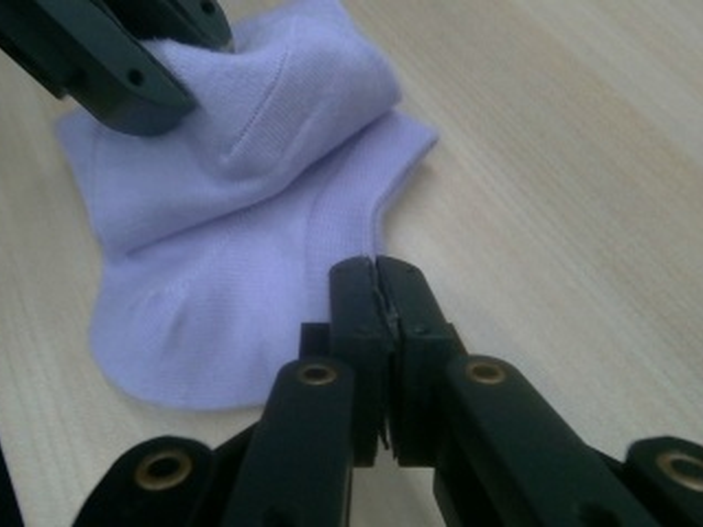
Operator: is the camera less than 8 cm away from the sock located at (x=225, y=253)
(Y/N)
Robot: N
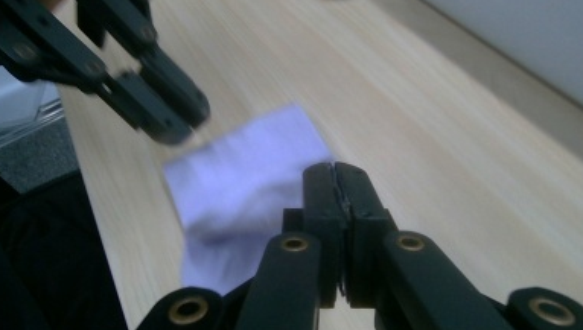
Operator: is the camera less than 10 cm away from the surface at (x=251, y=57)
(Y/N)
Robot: N
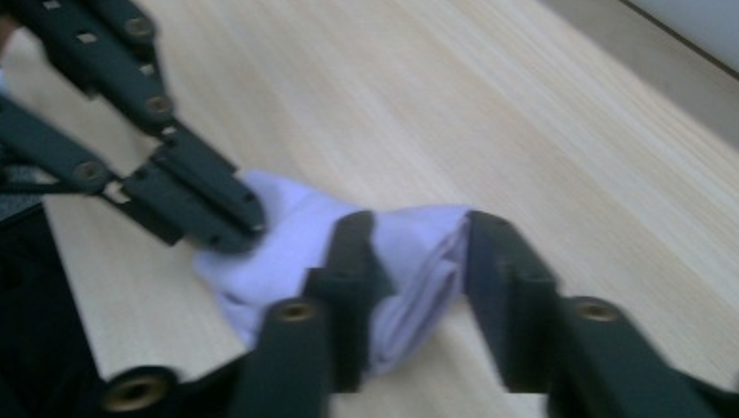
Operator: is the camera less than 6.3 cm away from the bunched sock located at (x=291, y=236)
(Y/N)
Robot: N
